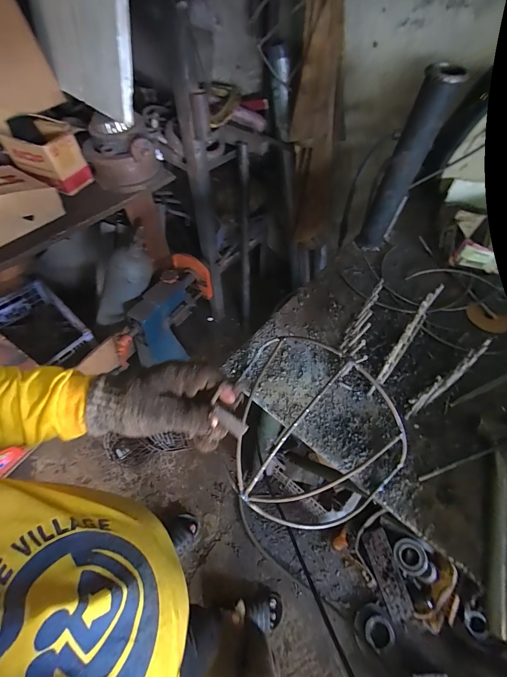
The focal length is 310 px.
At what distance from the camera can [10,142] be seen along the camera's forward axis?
87.5cm

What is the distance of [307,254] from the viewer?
1278 millimetres

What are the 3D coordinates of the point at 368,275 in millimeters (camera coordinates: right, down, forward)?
(229, -125, 618)

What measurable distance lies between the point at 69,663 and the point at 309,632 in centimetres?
108.3

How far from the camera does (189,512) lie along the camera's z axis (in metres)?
1.149

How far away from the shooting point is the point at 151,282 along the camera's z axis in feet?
3.950

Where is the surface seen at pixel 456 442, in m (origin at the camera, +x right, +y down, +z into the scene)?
(0.284, 0.145, 0.435)

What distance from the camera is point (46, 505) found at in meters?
0.258

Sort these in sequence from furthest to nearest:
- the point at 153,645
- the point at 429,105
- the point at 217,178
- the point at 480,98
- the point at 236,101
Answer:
the point at 217,178 > the point at 236,101 > the point at 480,98 > the point at 429,105 > the point at 153,645

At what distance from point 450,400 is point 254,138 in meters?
1.025

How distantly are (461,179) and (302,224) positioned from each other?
0.572 meters

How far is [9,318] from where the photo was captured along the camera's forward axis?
4.558 feet

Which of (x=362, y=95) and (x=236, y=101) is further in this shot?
(x=236, y=101)

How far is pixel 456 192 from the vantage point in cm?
69.1

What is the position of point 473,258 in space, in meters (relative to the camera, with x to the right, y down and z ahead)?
(0.419, -0.152, 0.592)

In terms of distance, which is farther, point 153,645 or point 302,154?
point 302,154

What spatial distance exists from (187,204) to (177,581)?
4.777 ft

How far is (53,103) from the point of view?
106.3 centimetres

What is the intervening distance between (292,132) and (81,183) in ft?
2.274

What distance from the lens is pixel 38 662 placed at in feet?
0.619

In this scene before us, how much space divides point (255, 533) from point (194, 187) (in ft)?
4.012

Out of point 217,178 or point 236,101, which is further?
point 217,178

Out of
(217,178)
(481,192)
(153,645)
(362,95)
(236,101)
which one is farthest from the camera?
(217,178)
